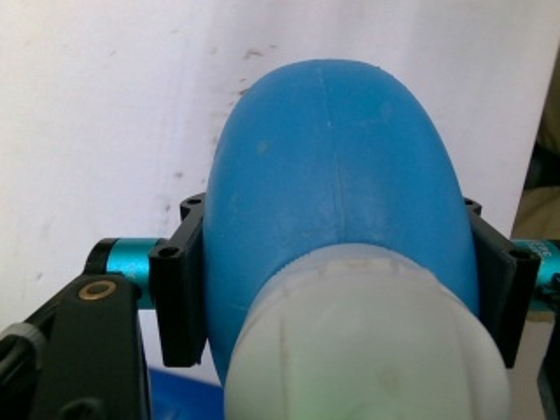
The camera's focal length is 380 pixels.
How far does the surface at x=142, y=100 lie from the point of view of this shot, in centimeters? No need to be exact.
about 34 centimeters
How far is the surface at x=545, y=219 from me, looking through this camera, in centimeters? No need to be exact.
about 42 centimeters
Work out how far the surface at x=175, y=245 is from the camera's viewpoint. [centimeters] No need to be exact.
about 9 centimeters
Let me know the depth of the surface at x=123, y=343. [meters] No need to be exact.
about 0.06 meters
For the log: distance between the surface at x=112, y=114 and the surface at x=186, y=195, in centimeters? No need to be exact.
about 10 centimeters
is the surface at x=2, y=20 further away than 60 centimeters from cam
no
